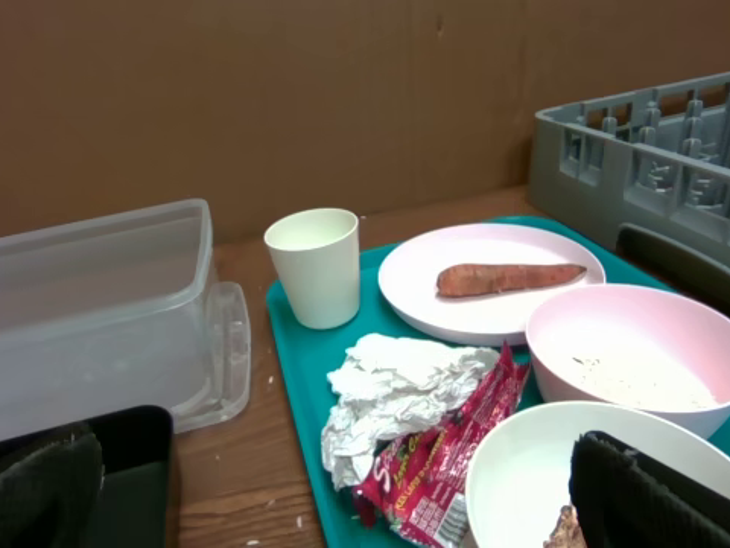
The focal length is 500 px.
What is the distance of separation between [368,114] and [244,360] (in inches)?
12.93

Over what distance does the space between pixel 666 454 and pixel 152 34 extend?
54.8cm

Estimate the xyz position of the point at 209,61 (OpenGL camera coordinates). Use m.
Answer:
(-0.165, 0.225, -0.513)

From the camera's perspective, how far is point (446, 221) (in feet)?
1.915

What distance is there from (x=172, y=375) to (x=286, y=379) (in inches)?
3.04

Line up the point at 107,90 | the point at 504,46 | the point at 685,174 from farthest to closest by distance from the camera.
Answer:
1. the point at 504,46
2. the point at 107,90
3. the point at 685,174

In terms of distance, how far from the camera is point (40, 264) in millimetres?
424

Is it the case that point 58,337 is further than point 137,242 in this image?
No

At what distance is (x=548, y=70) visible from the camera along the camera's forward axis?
59.5 centimetres

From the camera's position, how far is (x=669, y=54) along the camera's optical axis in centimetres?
61.9

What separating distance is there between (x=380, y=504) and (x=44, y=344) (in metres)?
0.215

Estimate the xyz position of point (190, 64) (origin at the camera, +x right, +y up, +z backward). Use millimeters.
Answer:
(-184, 221, -510)

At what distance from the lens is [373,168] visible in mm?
607

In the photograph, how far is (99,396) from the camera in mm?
320

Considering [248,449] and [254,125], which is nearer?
[248,449]

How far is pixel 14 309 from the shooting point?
1.434ft

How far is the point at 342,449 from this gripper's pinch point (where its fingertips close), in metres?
0.173

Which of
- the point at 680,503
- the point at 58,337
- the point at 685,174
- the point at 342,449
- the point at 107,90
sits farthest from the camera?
the point at 107,90

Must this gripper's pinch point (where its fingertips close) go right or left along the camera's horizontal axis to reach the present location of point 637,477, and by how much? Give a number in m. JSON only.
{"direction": "right", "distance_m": 0.048}

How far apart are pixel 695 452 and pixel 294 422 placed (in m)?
0.223

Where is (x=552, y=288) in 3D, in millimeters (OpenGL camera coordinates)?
(158, -12, -425)

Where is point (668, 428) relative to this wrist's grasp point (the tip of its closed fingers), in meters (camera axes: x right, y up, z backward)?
(0.150, -0.039, -0.145)

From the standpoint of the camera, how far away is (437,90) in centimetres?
57.7

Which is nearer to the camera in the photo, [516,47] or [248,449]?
[248,449]

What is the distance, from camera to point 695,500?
0.069 meters

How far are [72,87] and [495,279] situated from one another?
1.532 feet

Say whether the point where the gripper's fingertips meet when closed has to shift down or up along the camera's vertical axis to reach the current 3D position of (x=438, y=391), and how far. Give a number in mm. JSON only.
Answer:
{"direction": "down", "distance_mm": 34}
